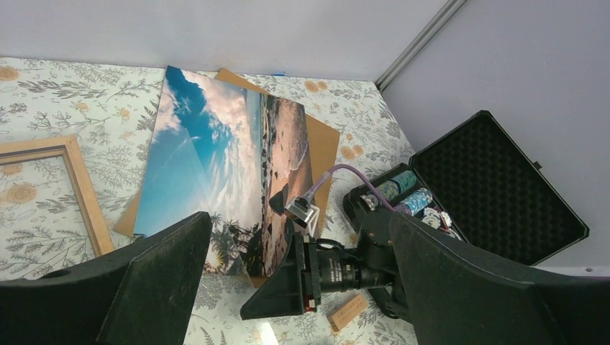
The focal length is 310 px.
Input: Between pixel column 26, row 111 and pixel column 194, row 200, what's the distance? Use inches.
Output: About 10.5in.
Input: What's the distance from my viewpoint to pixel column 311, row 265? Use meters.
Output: About 0.388m.
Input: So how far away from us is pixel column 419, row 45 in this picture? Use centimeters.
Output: About 85.4cm.
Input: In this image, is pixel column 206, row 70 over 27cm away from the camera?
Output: Yep.
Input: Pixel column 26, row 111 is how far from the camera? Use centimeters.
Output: About 44.0cm.
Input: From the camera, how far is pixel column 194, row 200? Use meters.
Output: About 0.488m.
